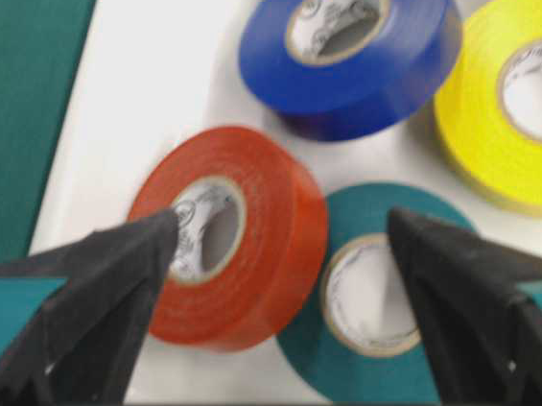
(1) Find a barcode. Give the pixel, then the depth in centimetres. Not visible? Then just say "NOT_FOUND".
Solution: NOT_FOUND
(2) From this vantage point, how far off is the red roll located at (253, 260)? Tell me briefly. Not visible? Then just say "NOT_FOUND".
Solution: Approximately 17.8 cm.
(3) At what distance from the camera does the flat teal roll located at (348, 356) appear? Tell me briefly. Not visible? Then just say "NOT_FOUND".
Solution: Estimated at 18.5 cm.
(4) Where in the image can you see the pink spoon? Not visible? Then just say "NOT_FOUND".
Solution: NOT_FOUND
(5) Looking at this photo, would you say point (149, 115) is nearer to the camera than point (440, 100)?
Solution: No.
